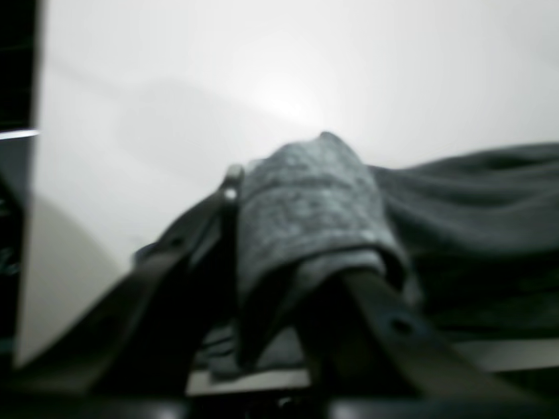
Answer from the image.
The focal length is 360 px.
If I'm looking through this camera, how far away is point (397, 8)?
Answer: Around 40.5 cm.
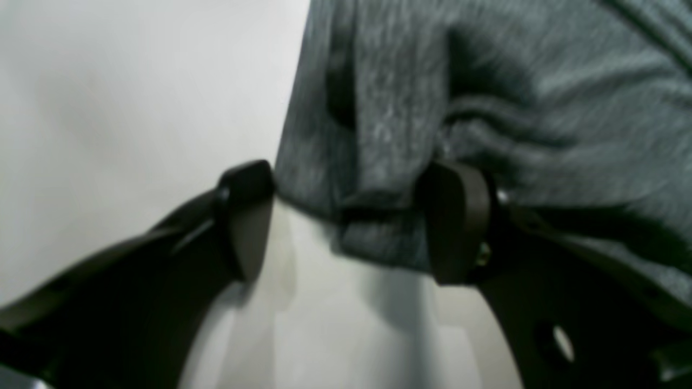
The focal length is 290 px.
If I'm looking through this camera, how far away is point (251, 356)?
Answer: Around 12.2 cm.
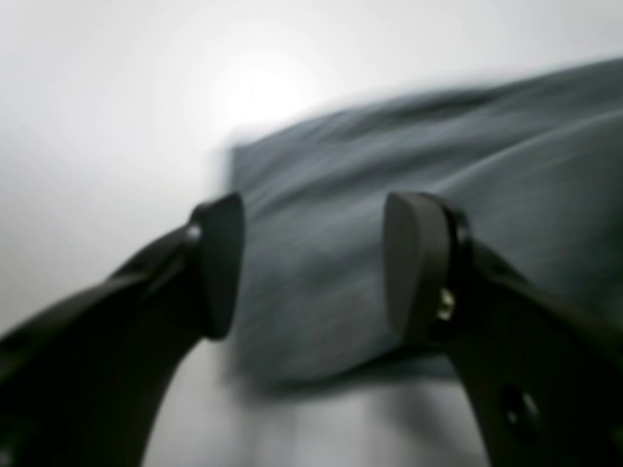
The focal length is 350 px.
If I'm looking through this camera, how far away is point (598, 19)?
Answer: Around 20.7 cm.
